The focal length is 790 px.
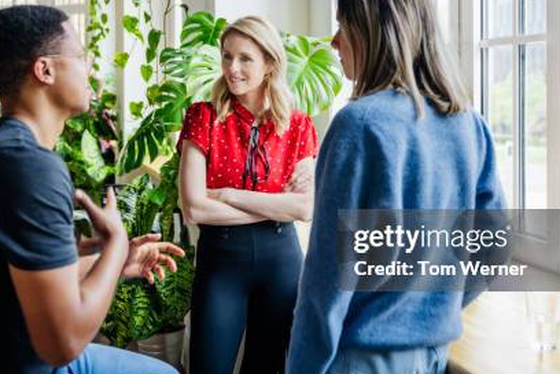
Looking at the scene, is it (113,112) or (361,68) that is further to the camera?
(113,112)

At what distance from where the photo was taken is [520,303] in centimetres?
223

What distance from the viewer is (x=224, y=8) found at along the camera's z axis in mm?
3495

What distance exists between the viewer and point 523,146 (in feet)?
8.51

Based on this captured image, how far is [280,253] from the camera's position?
2.39 meters

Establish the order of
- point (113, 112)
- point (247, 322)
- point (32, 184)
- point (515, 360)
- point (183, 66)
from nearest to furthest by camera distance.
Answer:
point (32, 184) < point (515, 360) < point (247, 322) < point (183, 66) < point (113, 112)

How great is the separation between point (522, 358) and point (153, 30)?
117 inches

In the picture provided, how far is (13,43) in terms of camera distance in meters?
1.56

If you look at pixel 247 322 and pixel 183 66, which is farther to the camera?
pixel 183 66

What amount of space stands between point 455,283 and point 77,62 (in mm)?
877

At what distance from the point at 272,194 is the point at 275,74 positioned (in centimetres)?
39

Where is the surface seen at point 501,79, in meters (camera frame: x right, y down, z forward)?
(0.75, -0.36, 2.67)

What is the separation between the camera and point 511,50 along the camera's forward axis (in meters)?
2.59

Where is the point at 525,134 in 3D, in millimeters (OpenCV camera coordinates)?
(795, -172, 2575)

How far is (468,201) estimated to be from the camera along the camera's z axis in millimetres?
1517

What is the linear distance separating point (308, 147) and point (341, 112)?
1147 mm

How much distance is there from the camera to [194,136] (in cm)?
245

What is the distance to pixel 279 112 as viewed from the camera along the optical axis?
97.4 inches

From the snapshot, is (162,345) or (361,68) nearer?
(361,68)

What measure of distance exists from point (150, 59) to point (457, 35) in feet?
6.03

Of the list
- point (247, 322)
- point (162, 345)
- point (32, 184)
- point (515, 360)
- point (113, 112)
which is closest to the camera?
point (32, 184)

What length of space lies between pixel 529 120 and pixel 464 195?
1151mm

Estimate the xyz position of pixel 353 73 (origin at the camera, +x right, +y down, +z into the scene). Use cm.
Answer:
(14, -22, 153)
